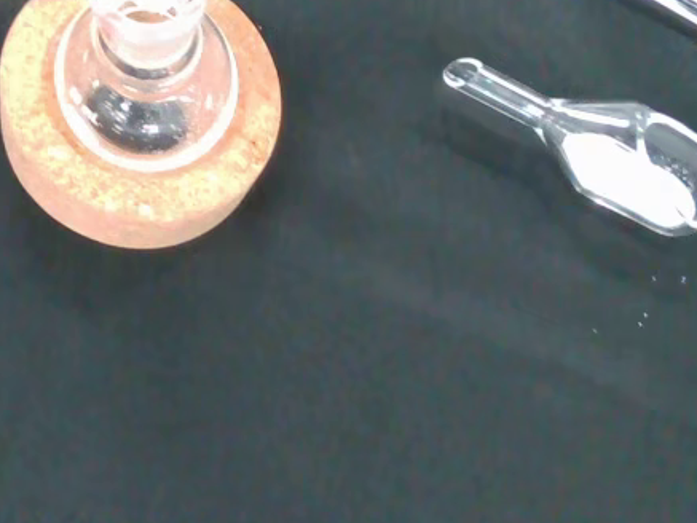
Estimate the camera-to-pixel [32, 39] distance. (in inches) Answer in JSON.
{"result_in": 11}

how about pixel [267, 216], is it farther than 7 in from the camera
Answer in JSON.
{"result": true}

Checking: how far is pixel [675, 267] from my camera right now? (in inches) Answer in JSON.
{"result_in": 14}

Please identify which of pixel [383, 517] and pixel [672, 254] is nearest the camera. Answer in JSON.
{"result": "pixel [383, 517]"}

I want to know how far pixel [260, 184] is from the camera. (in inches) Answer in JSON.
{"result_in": 12}

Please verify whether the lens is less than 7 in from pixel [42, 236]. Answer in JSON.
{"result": false}

